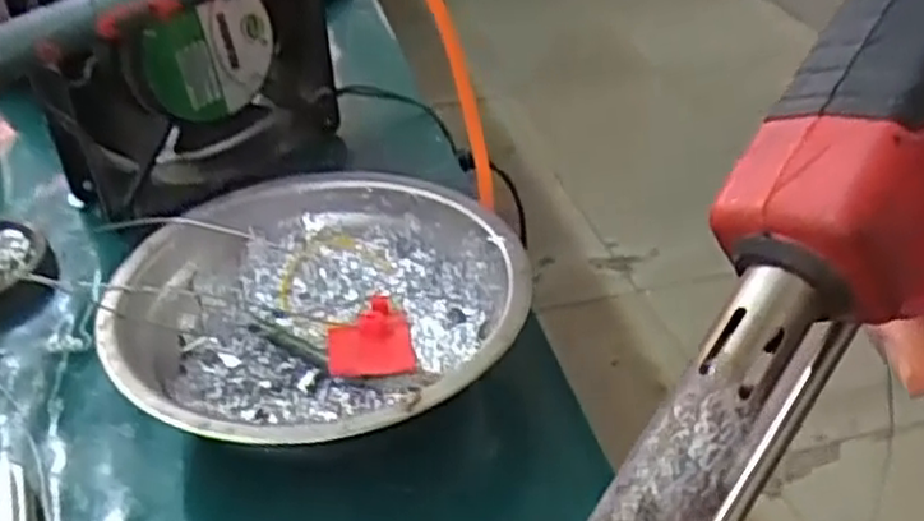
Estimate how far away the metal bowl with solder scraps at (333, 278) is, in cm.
30.7
